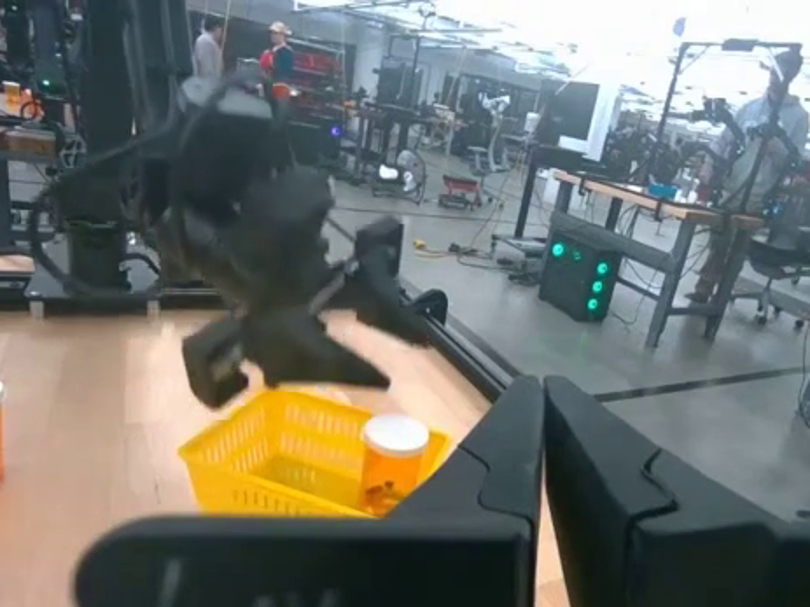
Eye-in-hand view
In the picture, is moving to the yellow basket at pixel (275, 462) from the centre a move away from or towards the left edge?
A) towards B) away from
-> A
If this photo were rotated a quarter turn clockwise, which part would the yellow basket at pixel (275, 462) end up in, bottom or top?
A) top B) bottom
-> A
